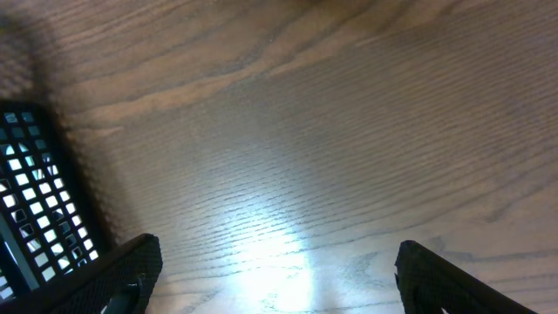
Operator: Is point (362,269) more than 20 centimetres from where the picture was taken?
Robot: yes
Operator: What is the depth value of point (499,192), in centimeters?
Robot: 24.0
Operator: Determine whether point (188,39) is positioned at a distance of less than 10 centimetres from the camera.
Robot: no
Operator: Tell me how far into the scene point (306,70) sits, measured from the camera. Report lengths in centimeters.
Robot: 23.4
